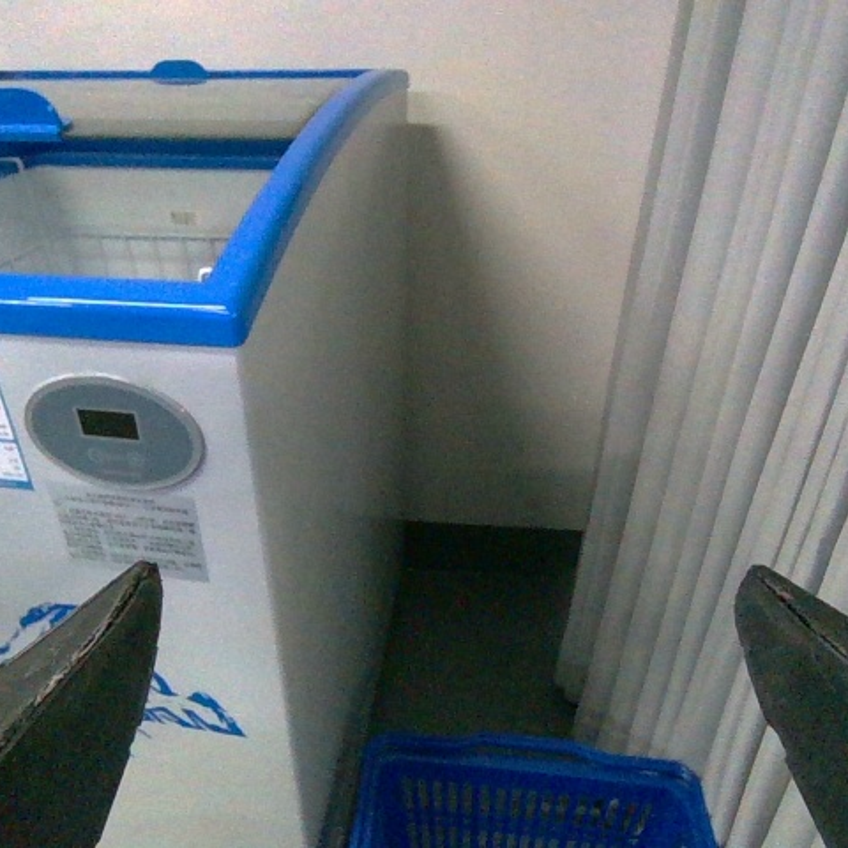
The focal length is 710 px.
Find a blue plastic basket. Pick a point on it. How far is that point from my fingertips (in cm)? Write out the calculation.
Where the fingertips would meet: pixel (440, 590), depth: about 10.0 cm
Blue plastic basket: pixel (527, 797), depth: about 70.8 cm
Ahead = object depth - fingertip depth = 70.8 - 10.0 = 60.8 cm
Right of the fingertips: about 13.6 cm
Down from the fingertips: about 34.8 cm
Straight-line distance = sqrt(ahead^2 + right^2 + down^2) = sqrt(60.8^2 + 13.6^2 + 34.8^2) = 71.4 cm
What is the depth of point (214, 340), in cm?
37.7
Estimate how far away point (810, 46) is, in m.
0.48
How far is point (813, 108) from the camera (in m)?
0.47
